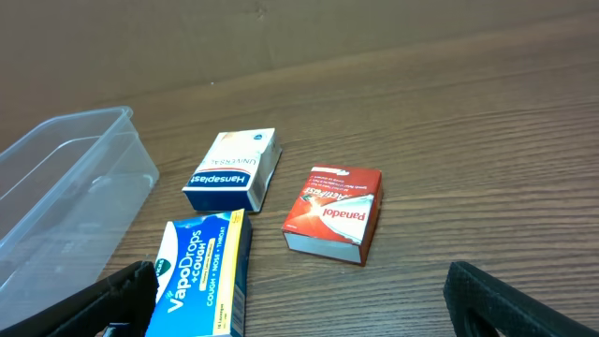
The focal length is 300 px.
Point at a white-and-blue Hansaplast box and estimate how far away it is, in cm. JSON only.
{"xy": [234, 170], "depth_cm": 32.4}
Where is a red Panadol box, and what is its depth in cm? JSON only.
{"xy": [334, 212], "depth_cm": 26.4}
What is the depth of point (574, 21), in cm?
49.8
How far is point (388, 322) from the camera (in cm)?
21.9
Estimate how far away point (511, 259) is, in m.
0.233
